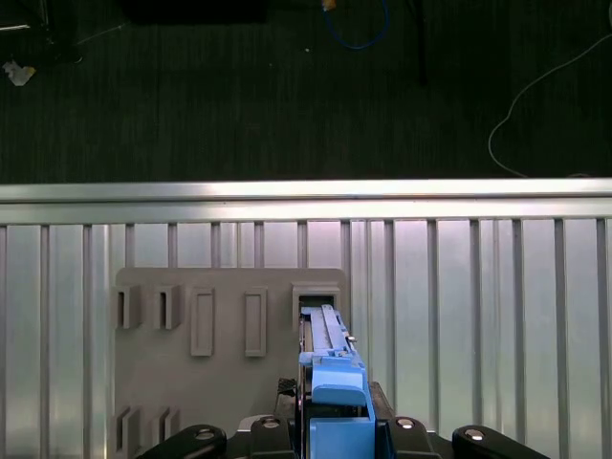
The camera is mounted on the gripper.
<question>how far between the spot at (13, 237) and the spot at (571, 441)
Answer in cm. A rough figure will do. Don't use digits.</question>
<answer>Fifty-five centimetres.</answer>
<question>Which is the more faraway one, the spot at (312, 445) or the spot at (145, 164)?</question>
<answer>The spot at (145, 164).</answer>
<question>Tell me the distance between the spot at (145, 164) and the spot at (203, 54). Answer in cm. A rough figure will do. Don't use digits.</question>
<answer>Thirty-nine centimetres.</answer>
